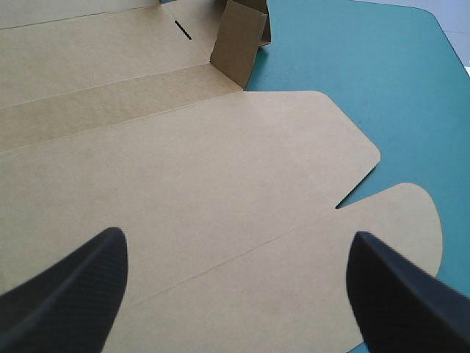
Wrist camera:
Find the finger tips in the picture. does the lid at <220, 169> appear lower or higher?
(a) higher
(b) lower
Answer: (a) higher
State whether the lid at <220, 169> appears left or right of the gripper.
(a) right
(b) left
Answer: (b) left
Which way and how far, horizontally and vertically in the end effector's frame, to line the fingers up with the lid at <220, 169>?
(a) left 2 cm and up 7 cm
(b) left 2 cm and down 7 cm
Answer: (b) left 2 cm and down 7 cm
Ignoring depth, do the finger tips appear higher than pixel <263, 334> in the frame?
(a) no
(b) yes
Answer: (b) yes
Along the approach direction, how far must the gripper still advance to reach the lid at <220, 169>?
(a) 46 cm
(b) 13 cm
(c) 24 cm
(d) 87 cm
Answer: (c) 24 cm
